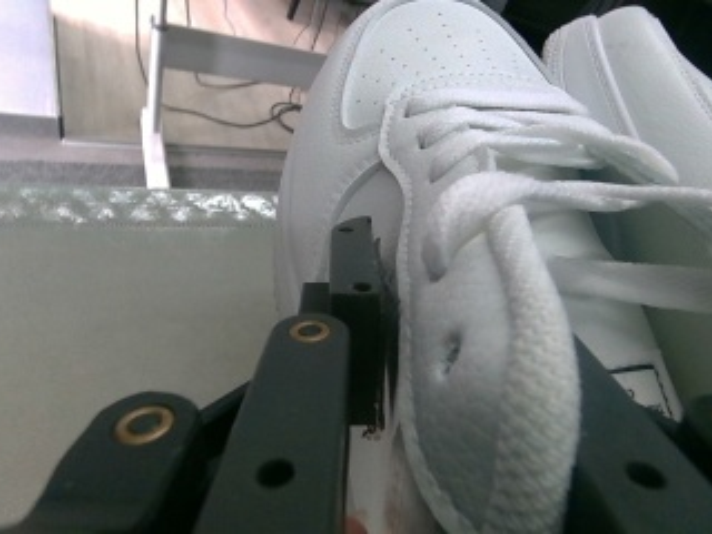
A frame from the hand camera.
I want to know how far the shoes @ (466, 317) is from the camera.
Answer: I'd estimate 0.070 m.
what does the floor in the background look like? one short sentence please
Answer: it's a light wood-look floor with some dark cables lying on it.
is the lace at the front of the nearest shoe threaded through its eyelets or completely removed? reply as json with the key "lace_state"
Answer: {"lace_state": "threaded"}
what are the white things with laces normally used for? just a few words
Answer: wearing on your feet
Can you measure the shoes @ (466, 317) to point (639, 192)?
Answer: Approximately 0.052 m.
